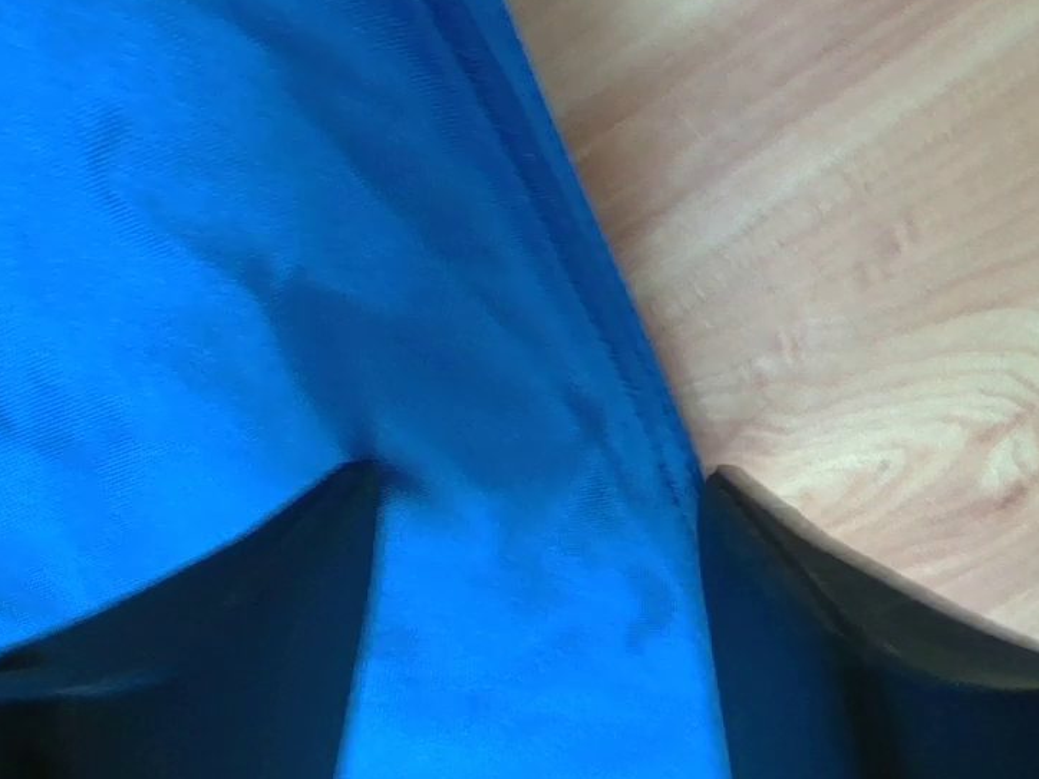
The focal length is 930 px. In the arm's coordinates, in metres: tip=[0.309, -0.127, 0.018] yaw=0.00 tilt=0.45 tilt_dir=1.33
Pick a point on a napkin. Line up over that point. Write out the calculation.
Napkin: at (59, 254)
Spot straight below the gripper: (527, 473)
Offset right in the picture ≈ -0.065 m
Offset up in the picture ≈ 0.041 m
Picture right, in the arm's axes = (cos(yaw), sin(yaw)) = (cos(0.00), sin(0.00)) = (1.000, 0.000)
Picture up, in the arm's axes = (-sin(yaw), cos(yaw)) = (0.000, 1.000)
Move = offset right · picture right + offset up · picture up = -0.065 · (1.000, 0.000) + 0.041 · (0.000, 1.000) = (-0.065, 0.041) m
Target = tip + move = (0.309, -0.127) + (-0.065, 0.041) = (0.244, -0.086) m
Distance to move = √((-0.065)² + 0.041²) = 0.077 m
Lined up before the move (within 0.02 m)? 0.077 ≥ 0.02, so no
